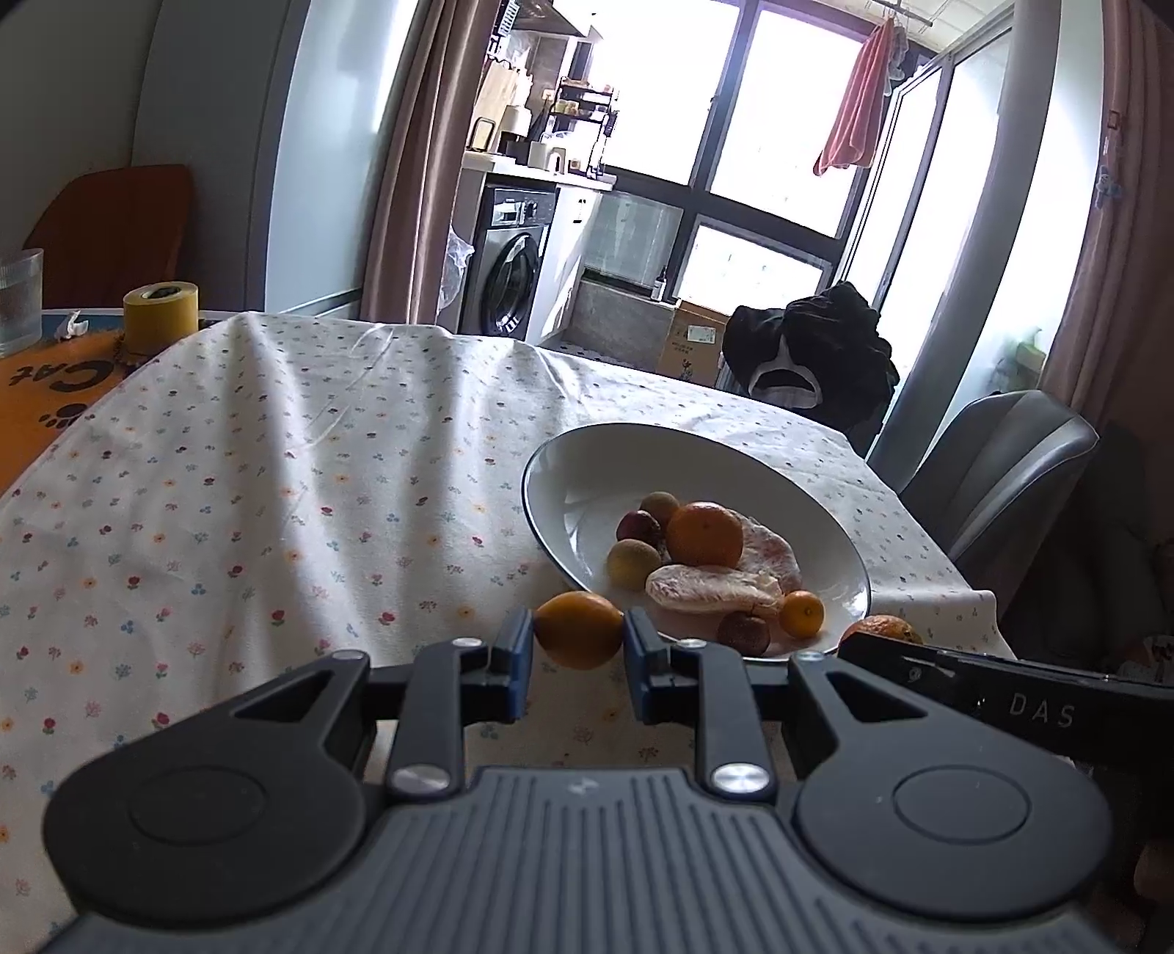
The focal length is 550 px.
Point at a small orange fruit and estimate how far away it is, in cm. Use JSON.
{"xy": [703, 534], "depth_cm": 28.8}
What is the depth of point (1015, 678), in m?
0.11
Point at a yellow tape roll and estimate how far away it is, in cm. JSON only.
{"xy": [161, 312], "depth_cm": 36.6}
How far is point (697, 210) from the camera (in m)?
2.54
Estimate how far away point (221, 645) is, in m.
0.19
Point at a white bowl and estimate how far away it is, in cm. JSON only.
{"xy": [585, 478], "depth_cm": 33.1}
